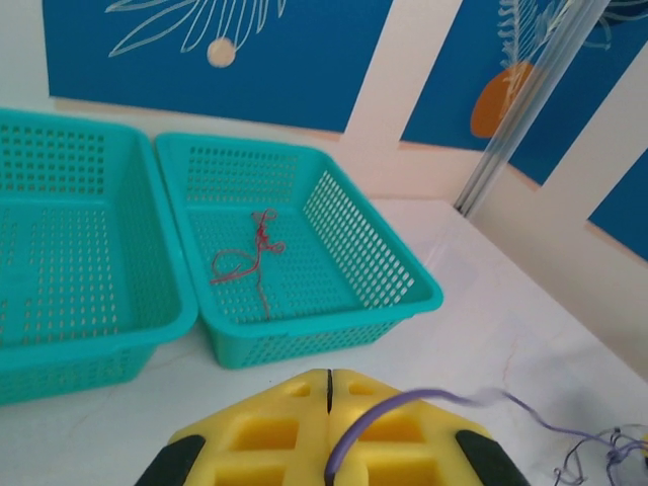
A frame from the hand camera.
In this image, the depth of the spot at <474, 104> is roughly 77 centimetres.
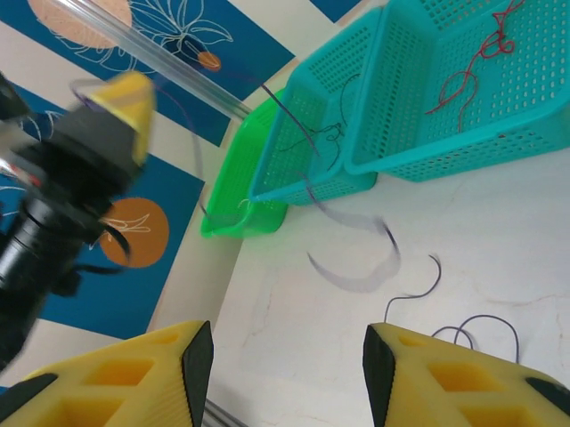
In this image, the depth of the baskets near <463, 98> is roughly 49 centimetres.
